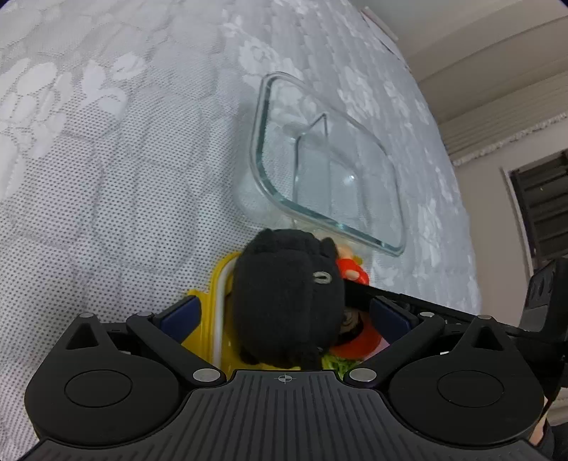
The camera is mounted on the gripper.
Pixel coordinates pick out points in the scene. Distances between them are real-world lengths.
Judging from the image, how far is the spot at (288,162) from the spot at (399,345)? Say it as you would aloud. Eight inches
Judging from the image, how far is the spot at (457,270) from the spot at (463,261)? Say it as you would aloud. Four inches
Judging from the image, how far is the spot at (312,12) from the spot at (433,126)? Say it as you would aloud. Twenty-four inches
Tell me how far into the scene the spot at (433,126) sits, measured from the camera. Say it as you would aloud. Thirty-two inches
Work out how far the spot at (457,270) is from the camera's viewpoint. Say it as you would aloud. Twenty-one inches
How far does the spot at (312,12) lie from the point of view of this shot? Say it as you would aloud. Eighteen inches
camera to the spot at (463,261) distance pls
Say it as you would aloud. Twenty-three inches
